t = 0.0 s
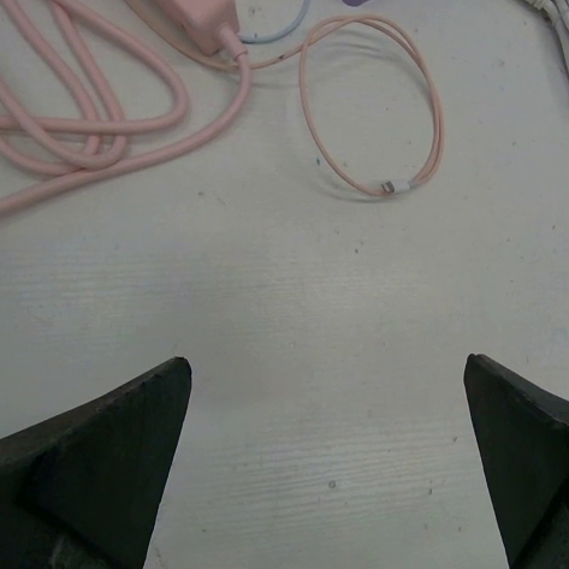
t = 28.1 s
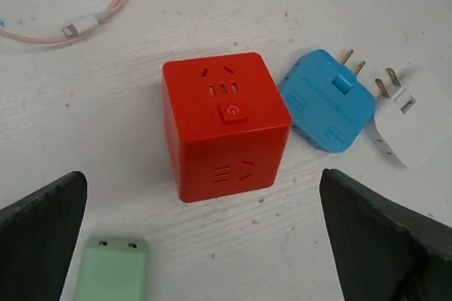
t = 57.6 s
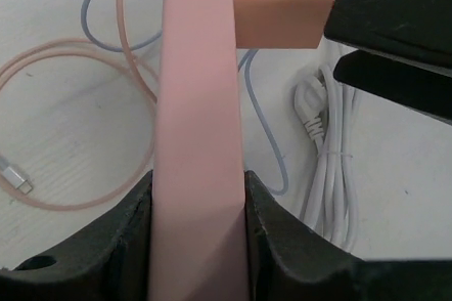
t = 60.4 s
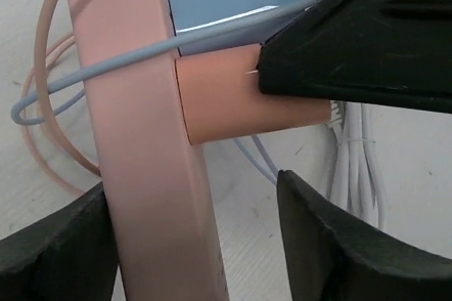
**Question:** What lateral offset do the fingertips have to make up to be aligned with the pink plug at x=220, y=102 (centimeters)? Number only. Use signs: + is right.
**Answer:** 0.6

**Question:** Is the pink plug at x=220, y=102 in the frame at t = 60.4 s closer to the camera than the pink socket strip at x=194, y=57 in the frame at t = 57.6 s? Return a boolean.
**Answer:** true

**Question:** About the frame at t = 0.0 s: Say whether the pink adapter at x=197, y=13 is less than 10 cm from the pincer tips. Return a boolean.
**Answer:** false

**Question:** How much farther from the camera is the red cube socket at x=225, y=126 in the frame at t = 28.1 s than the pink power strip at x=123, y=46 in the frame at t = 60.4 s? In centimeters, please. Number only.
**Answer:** 8.5

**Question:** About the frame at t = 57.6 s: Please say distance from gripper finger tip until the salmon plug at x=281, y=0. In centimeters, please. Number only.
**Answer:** 7.6

